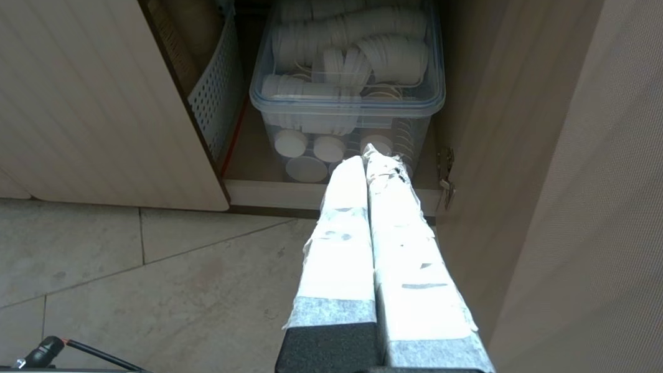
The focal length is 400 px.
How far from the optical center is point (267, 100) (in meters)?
0.60

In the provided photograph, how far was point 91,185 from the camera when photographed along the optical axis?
2.472 ft

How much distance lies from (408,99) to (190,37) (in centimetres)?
39.8

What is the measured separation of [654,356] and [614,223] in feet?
0.27

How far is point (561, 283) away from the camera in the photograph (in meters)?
0.33

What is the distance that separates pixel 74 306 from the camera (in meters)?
0.74

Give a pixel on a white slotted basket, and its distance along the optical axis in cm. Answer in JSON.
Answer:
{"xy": [215, 84], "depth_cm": 72.7}

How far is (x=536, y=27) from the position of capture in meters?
0.35

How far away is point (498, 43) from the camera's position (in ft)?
1.42

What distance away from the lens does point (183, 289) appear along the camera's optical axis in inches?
29.50

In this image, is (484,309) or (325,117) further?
(325,117)

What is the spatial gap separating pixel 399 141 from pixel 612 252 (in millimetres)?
416

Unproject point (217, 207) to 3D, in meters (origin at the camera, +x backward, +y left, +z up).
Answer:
(-0.776, 0.221, -0.041)

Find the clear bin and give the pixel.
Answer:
(347, 90)

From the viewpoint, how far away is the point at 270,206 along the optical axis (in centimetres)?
79.1

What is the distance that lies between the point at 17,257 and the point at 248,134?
1.715 ft

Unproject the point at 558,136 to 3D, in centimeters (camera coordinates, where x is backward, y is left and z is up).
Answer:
(-32.2, -18.4, 4.1)

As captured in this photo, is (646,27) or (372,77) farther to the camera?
(372,77)

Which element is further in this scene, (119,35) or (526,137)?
(119,35)
